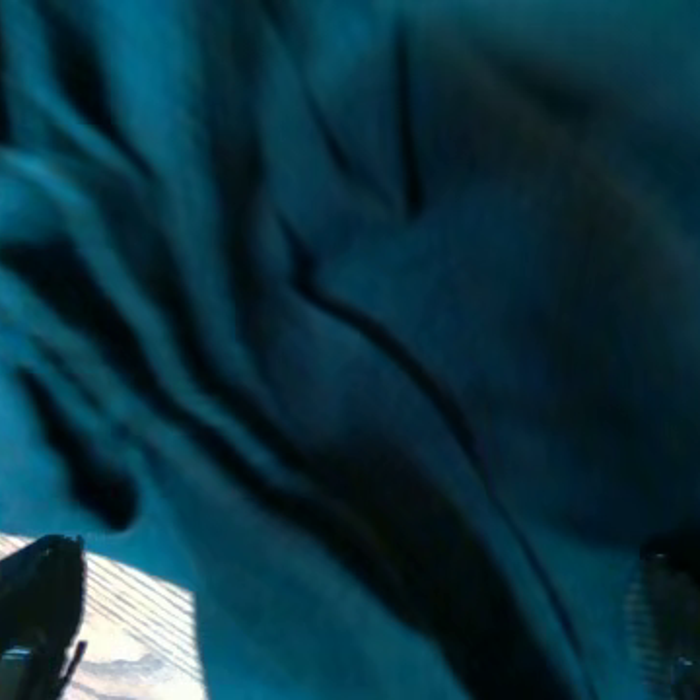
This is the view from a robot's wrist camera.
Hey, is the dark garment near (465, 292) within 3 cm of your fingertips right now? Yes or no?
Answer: No
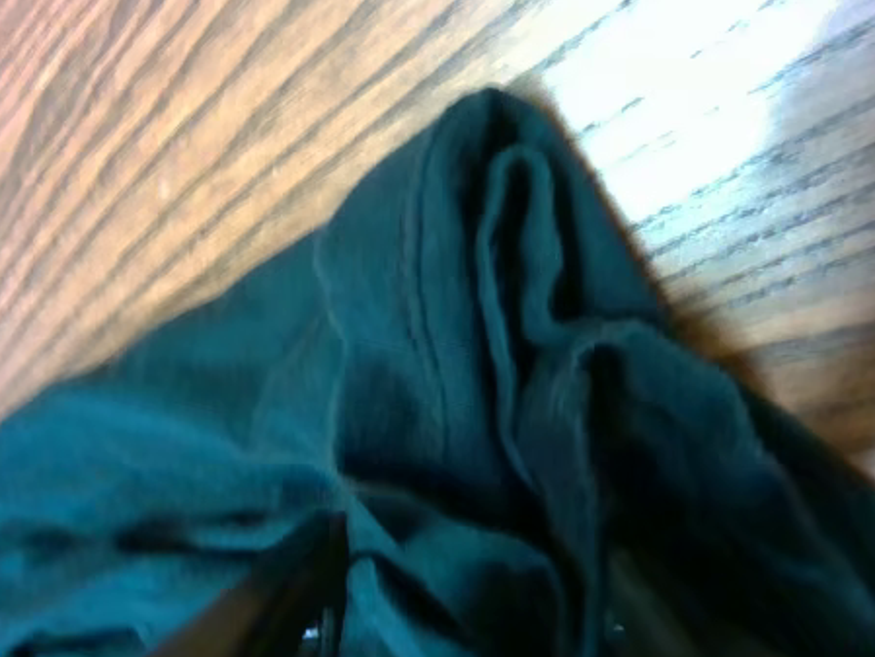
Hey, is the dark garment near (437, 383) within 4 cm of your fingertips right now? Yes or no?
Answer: Yes
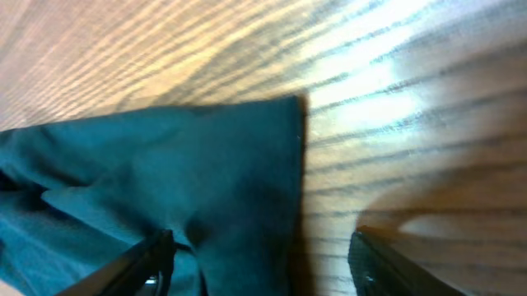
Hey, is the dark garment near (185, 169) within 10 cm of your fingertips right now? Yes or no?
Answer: Yes
